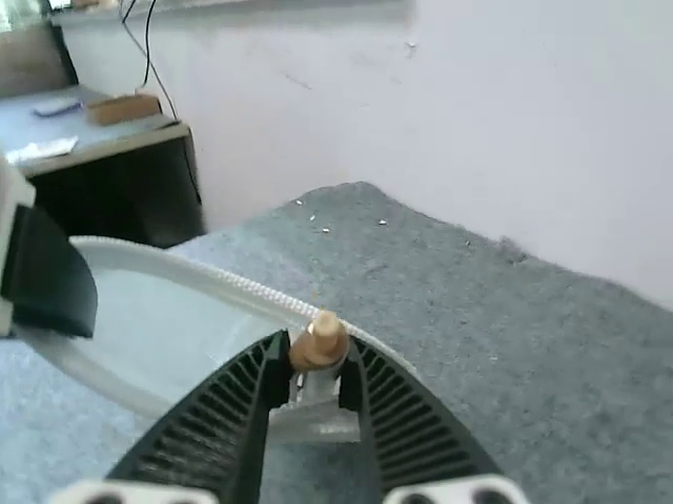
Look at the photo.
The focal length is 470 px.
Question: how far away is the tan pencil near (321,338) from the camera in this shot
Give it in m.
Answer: Roughly 0.117 metres.

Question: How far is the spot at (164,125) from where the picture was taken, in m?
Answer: The depth is 1.073 metres.

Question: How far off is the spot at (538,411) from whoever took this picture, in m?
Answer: Depth: 0.295 metres.

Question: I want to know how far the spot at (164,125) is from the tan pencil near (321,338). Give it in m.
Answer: Close to 1.083 metres.

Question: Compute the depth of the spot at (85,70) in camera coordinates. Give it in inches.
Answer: That's 64.8 inches.

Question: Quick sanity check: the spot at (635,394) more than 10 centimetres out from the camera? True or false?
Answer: True

